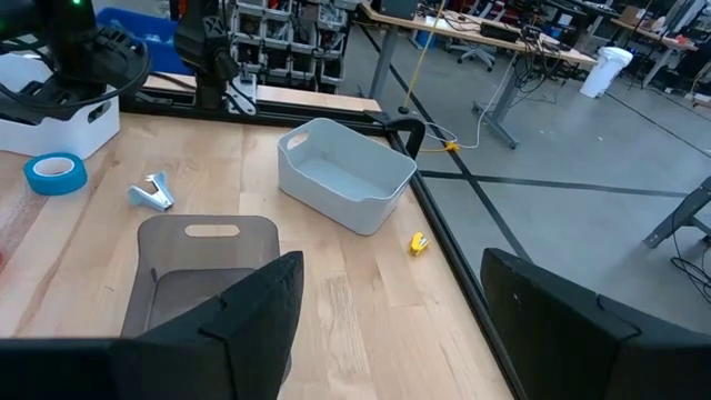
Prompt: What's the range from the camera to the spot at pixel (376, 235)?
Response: I'd estimate 0.551 m.

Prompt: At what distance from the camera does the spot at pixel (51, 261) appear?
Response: Roughly 0.396 m from the viewpoint.

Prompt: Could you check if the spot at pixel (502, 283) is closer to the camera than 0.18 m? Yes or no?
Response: yes

